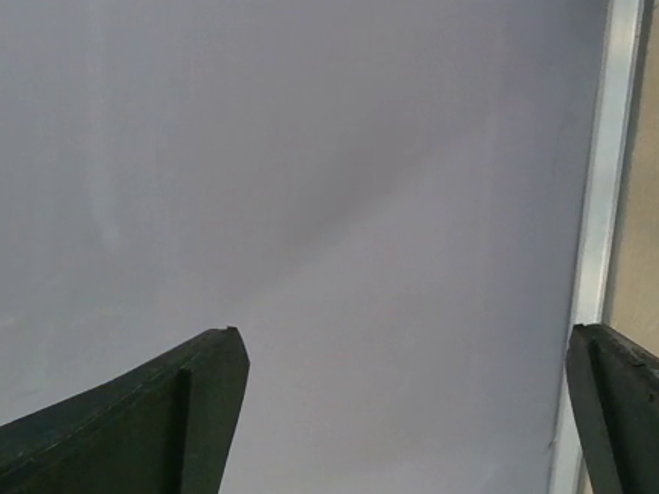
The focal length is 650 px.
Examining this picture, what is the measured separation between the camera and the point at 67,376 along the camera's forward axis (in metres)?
0.152

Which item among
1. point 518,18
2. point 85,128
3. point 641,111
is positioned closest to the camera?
point 85,128

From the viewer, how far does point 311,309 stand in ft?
0.586

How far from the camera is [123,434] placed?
0.097m

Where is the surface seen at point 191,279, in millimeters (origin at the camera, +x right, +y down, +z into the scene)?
(-31, 7, 159)

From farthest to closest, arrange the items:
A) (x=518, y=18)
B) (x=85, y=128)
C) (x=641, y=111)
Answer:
(x=518, y=18) > (x=641, y=111) > (x=85, y=128)

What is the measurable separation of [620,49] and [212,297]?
12.2cm

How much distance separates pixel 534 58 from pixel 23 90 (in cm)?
13.0

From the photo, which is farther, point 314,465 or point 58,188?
point 314,465

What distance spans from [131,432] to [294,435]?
0.093 metres

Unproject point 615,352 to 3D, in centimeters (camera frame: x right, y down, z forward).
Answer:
(5.4, 2.0, 11.6)

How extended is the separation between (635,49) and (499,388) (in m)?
0.124

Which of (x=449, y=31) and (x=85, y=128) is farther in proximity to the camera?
(x=449, y=31)

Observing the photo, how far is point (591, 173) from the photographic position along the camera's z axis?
0.595 feet

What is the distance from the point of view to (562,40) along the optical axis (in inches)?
6.95

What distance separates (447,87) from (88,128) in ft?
0.300

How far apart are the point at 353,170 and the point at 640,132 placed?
7.6 centimetres

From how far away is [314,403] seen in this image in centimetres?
18.8

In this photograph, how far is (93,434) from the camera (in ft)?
0.297

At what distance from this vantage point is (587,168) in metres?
0.182

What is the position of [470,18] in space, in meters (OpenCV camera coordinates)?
(0.038, -0.062, 0.172)

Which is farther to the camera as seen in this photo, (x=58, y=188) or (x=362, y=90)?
(x=362, y=90)

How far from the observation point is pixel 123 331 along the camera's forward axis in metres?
0.155
